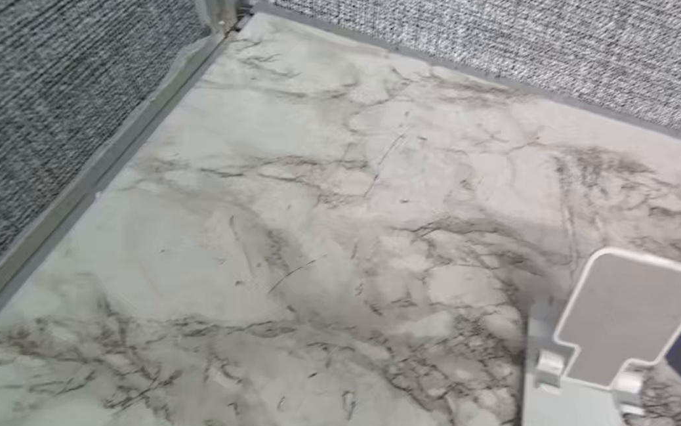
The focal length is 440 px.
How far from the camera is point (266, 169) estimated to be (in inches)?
15.25

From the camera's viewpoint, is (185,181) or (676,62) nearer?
(185,181)

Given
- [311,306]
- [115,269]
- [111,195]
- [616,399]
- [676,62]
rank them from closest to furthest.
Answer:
[616,399] → [311,306] → [115,269] → [111,195] → [676,62]

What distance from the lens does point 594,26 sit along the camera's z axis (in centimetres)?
42.9

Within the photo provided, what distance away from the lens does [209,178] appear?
15.03 inches

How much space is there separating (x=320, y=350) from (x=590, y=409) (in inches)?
6.95

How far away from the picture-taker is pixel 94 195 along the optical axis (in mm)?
373

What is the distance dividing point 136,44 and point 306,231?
26.2 cm

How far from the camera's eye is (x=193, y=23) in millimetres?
561

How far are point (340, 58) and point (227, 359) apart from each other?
0.988ft

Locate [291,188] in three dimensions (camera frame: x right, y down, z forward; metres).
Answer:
(-0.033, -0.017, 0.376)

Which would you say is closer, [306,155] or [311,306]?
[311,306]

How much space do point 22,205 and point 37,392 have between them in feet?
0.57

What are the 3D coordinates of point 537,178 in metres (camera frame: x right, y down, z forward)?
(0.180, -0.031, 0.377)

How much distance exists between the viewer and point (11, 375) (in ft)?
0.98

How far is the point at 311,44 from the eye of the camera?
1.601 ft

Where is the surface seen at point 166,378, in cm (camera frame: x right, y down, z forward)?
(-9.6, 9.2, 29.0)

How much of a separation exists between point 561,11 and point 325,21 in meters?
0.26

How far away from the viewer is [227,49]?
47.7 cm

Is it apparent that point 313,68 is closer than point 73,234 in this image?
No

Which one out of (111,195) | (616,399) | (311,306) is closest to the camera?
(616,399)

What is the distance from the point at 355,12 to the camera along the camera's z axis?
1.728ft

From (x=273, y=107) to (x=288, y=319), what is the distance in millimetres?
197
